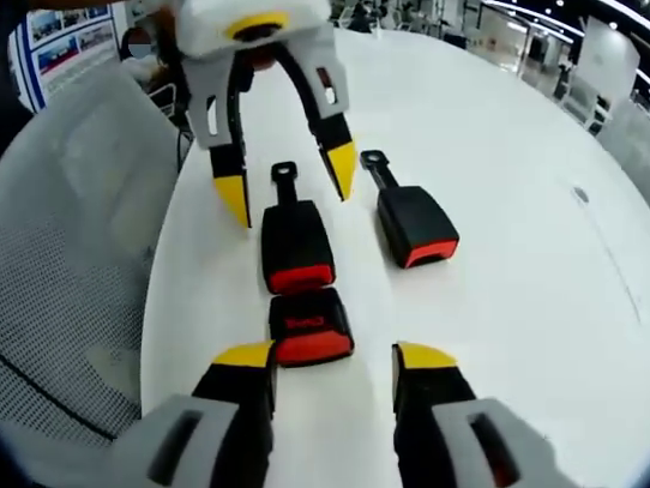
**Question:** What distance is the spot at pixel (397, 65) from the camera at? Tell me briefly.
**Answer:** 54.5 cm.

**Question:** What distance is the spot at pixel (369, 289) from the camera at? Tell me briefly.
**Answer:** 18.5 cm.

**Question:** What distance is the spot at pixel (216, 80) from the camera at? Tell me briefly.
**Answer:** 11.8 cm.

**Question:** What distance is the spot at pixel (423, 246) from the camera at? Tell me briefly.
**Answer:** 17.3 cm.

